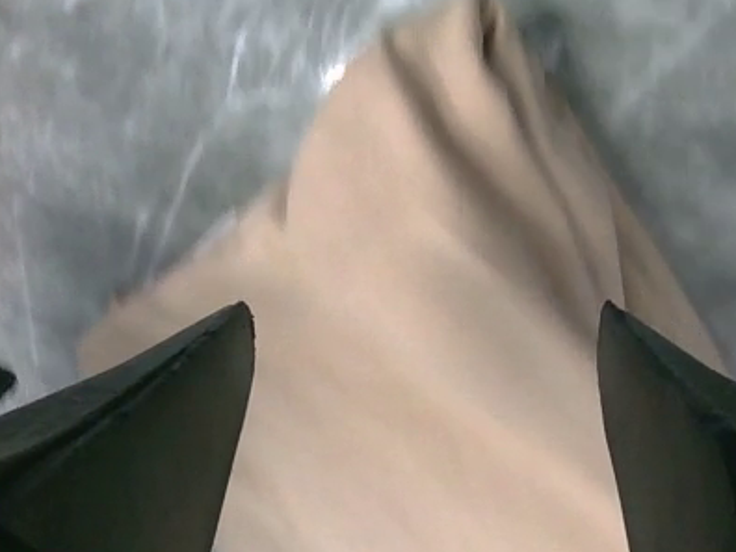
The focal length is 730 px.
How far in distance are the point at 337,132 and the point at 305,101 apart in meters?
0.060

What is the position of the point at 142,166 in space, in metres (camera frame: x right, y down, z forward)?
(-0.091, -0.045, 0.305)

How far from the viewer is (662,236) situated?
0.205 m

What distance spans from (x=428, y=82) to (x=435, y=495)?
0.463 ft

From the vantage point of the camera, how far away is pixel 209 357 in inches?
4.96

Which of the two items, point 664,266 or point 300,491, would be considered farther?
point 300,491

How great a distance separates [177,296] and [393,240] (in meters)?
0.128

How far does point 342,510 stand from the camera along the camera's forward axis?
273 mm

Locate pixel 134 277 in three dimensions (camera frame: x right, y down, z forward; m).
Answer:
(-0.102, 0.000, 0.336)

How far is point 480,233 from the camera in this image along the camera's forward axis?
0.183 metres

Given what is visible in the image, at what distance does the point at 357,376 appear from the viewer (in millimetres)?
249

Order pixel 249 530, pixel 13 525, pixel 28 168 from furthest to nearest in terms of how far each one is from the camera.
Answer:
1. pixel 28 168
2. pixel 249 530
3. pixel 13 525

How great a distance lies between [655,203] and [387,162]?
0.259 feet

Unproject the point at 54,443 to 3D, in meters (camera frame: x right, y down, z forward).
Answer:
(-0.033, 0.018, 0.084)

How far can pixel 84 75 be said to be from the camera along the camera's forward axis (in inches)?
11.90

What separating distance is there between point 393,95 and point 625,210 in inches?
3.06

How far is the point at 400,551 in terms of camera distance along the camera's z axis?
26.7 centimetres

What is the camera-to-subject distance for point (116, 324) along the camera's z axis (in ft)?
1.077

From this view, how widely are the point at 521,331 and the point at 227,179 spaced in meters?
0.141

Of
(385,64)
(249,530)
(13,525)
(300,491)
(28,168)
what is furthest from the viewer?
(28,168)

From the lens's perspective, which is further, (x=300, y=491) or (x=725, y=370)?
(x=300, y=491)

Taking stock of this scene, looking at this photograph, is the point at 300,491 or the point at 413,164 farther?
the point at 300,491

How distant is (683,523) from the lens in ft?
0.297
